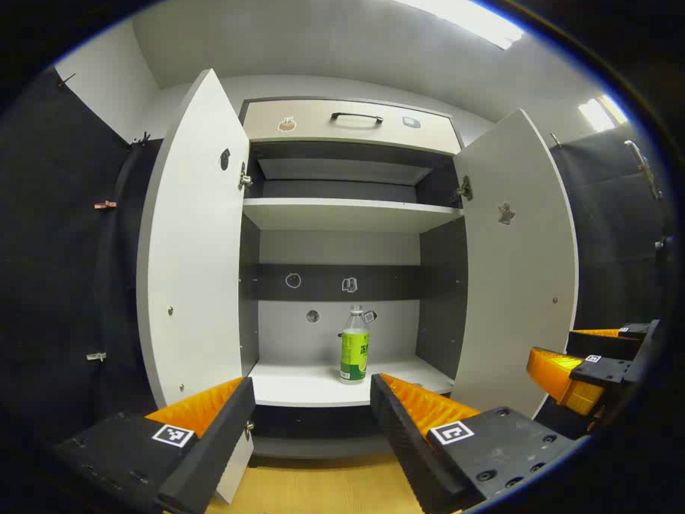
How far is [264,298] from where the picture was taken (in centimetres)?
67.0

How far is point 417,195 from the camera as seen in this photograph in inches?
29.41

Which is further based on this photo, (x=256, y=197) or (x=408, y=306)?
(x=408, y=306)

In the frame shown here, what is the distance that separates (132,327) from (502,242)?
4.001 ft

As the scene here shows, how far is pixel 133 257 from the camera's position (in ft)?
2.307

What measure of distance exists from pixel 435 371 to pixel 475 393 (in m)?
0.204

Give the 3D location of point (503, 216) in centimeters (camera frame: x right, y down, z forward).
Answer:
(29.8, -8.5, 36.7)

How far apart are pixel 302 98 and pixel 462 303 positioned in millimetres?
684

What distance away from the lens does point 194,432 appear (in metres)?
0.061

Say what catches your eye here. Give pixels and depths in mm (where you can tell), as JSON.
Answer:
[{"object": "dark handle", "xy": [335, 116], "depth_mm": 479}, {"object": "clear bottle", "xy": [355, 345]}, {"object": "wooden floor", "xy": [312, 487]}]

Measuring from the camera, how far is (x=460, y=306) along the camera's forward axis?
51.2 cm

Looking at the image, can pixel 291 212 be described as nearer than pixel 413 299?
Yes

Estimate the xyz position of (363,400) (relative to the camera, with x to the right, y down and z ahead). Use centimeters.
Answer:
(5.6, 34.3, 42.7)

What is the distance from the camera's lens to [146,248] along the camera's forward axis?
0.158m

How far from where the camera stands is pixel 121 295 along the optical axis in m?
0.651

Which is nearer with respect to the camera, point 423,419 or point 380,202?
point 423,419

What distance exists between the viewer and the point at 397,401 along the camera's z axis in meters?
0.107

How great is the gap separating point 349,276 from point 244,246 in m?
0.331
